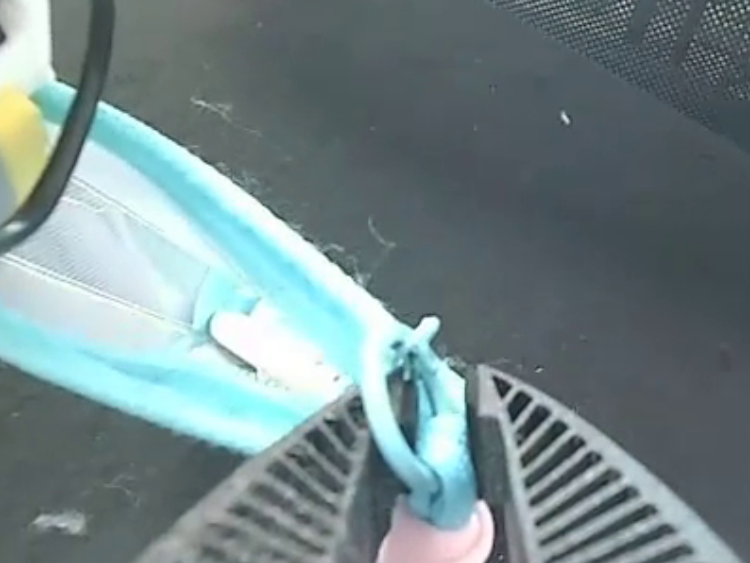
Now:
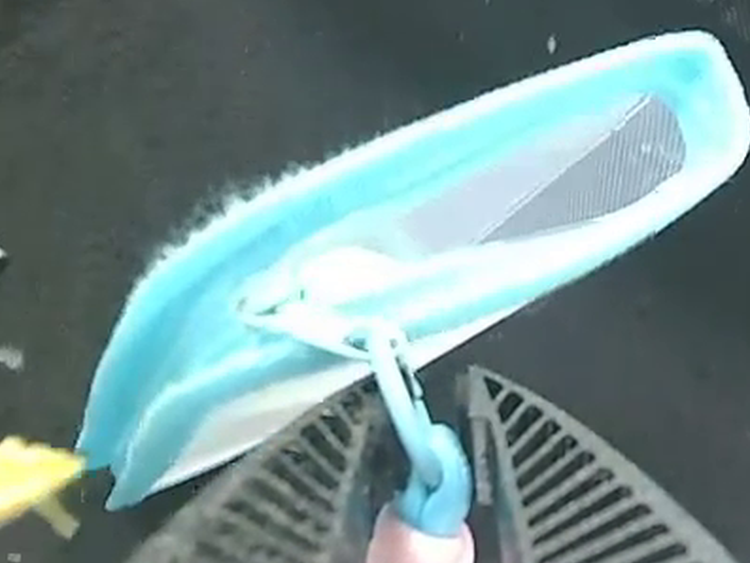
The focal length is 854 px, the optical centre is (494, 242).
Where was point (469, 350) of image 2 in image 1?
hidden
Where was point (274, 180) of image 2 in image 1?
hidden
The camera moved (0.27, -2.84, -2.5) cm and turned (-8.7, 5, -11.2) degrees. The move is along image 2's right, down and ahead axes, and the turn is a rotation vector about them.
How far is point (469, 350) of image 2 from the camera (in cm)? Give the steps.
In image 1: hidden, so can't triangulate
Depth by eye ≈ 35.9 cm
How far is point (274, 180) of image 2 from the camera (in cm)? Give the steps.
In image 1: hidden, so can't triangulate
Depth by eye ≈ 36.6 cm
